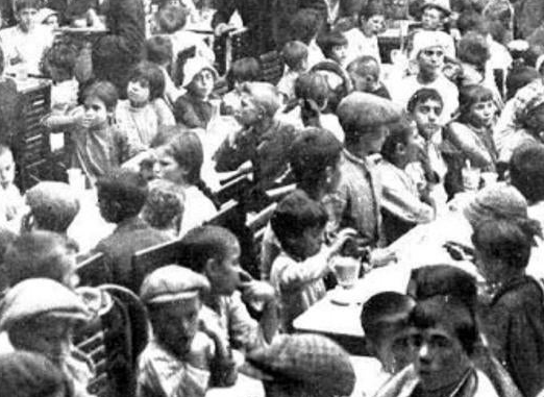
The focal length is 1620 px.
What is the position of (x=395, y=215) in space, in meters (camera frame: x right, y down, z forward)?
(0.54, 0.07, 7.20)

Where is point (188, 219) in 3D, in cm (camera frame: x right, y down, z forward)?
(-35, 9, 674)

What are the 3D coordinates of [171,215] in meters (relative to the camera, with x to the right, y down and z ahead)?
(-0.38, 0.06, 6.15)

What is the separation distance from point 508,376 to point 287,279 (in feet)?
5.15

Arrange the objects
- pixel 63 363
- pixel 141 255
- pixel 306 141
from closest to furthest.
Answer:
pixel 63 363 → pixel 141 255 → pixel 306 141

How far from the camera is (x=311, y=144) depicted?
6.59m

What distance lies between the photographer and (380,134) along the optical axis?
706cm

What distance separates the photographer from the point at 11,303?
4609 mm

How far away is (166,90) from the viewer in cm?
919

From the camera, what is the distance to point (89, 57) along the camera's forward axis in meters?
11.2

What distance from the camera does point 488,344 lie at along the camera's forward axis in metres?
4.79

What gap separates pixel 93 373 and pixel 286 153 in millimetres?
2342

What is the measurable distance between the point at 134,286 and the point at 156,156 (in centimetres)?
130

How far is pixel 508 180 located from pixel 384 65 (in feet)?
13.9

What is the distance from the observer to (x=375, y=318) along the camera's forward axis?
5211mm

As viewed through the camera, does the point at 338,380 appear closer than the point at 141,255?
Yes

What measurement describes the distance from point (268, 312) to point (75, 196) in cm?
88

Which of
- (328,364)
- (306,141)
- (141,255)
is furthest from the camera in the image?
(306,141)

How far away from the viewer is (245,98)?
814 centimetres

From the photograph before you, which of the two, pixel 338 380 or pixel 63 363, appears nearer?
pixel 338 380

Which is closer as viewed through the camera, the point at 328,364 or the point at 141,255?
the point at 328,364

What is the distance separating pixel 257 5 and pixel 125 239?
21.1 ft

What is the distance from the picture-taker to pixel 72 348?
5.09 m
